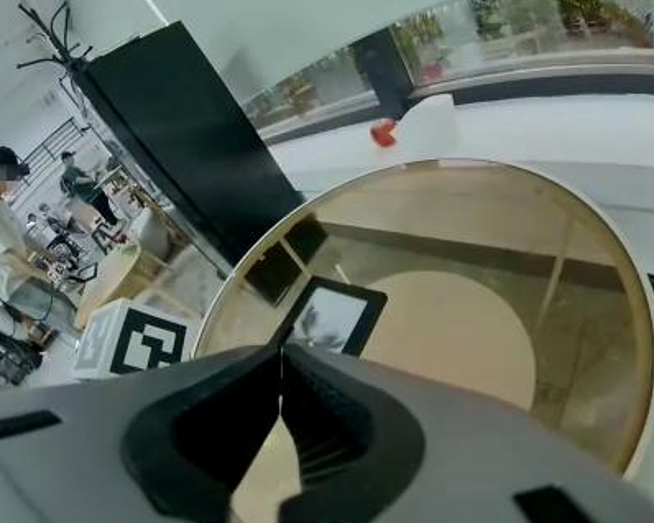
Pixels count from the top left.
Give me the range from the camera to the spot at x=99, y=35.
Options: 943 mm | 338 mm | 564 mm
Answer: 943 mm
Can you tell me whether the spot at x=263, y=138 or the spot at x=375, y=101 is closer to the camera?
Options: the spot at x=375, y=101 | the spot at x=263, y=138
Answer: the spot at x=375, y=101
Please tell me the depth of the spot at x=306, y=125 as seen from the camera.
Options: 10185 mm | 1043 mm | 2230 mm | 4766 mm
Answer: 1043 mm
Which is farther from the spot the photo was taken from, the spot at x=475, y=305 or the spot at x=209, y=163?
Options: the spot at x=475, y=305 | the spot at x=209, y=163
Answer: the spot at x=209, y=163
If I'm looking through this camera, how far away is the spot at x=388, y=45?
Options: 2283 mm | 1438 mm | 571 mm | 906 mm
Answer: 571 mm
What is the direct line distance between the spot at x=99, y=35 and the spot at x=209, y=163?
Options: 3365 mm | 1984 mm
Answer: 1984 mm
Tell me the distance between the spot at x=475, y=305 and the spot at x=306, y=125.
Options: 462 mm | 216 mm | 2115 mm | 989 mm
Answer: 989 mm
